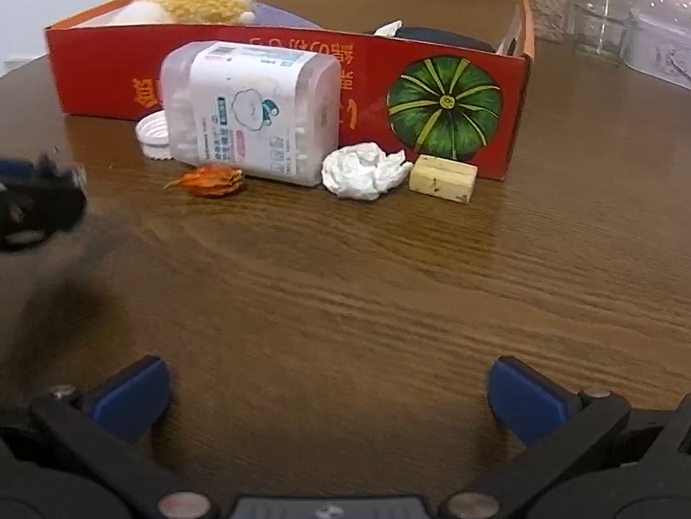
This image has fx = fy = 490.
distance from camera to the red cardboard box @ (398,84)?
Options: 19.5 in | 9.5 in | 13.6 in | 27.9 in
9.5 in
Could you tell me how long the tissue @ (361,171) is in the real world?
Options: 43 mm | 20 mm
43 mm
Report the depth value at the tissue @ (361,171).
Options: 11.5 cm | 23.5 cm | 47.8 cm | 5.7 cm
23.5 cm
